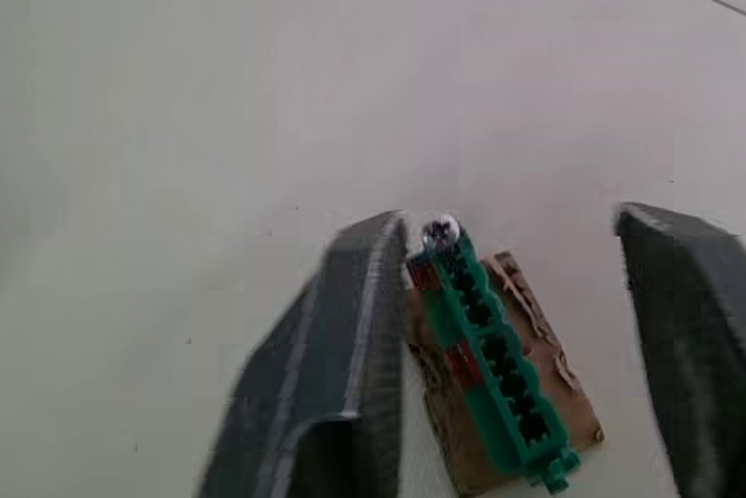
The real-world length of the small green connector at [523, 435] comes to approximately 4.7 cm.
